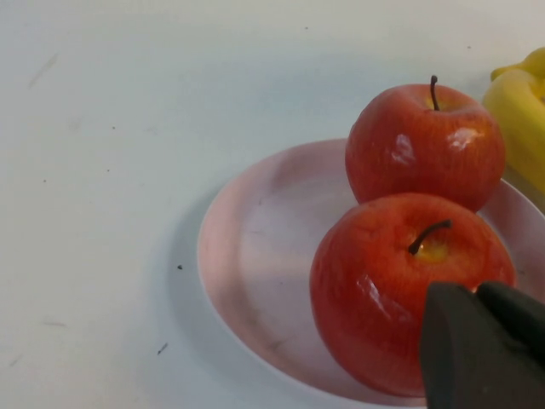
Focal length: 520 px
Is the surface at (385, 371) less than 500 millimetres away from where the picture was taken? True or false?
true
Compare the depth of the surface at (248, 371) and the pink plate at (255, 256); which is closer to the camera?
the surface at (248, 371)
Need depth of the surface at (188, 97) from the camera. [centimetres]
40.1 centimetres
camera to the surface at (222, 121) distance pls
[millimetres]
378 millimetres
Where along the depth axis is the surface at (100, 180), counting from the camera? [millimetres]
329 millimetres
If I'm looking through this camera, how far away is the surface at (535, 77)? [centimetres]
36.7 centimetres
